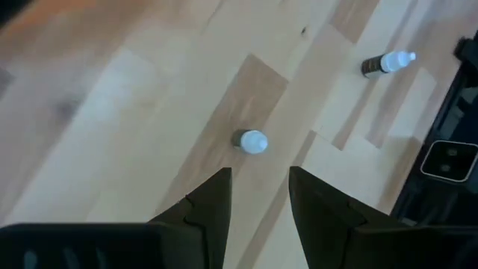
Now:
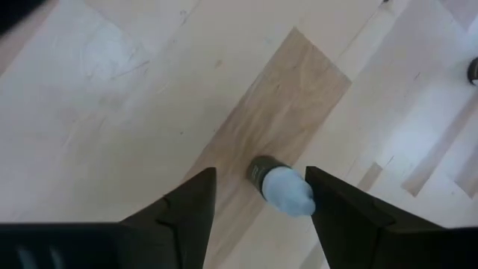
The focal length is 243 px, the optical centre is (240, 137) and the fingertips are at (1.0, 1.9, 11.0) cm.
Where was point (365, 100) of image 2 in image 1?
[299, 92]
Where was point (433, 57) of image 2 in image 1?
[338, 63]
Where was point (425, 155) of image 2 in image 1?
[344, 122]
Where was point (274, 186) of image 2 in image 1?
[247, 139]
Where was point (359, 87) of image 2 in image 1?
[295, 84]
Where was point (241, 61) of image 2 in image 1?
[220, 75]
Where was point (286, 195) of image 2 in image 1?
[254, 143]
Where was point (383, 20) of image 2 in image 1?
[304, 44]
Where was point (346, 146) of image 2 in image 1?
[291, 120]
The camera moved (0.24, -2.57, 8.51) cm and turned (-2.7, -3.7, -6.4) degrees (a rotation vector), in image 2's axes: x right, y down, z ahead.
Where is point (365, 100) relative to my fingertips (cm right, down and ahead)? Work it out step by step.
Match in image 1: (299, 92)
Lens distortion: small
With the camera's turn undone = (299, 92) rotated by (2.7, 3.7, 6.4) degrees = (322, 87)
Shift in x = 322 - 365 = -43 px
Pixels from centre = 322 - 240 = 82 px
Depth = (focal length * move right - pixels from centre * move ahead) / shift = (243 * 0.24 - 82 * 8.51) / (-43) = (58.32 - 697.82) / (-43) = -639.5 / (-43) = 14.9 cm
Right of the camera = (x - centre x) * depth / focal length = (365 - 240) * 14.9 / 243 = 7.7 cm
Down from the camera = (y - centre y) * depth / focal length = (100 - 137) * 14.9 / 243 = -2.3 cm
From the fingertips = (right, down, depth) - fingertips = (7.7, -2.3, 14.9) - (1.0, 1.9, 11.0) = (6.7, -4.2, 3.9) cm
Is that point where the fingertips would close? no
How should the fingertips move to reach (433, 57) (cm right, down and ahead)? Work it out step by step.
Match in image 1: (338, 63)
Lens distortion: small
With the camera's turn undone = (338, 63) rotated by (2.7, 3.7, 6.4) degrees = (367, 61)
Shift in x = 367 - 433 = -66 px
Pixels from centre = 367 - 240 = 127 px
Depth = (focal length * move right - pixels from centre * move ahead) / shift = (243 * 0.24 - 127 * 8.51) / (-66) = (58.32 - 1080.77) / (-66) = -1022.45 / (-66) = 15.5 cm
Right of the camera: about 12.5 cm
Down from the camera: about -5.1 cm
From the fingertips = (right, down, depth) - fingertips = (12.5, -5.1, 15.5) - (1.0, 1.9, 11.0) = (11.5, -7.0, 4.5) cm
Is that point where the fingertips would close? no
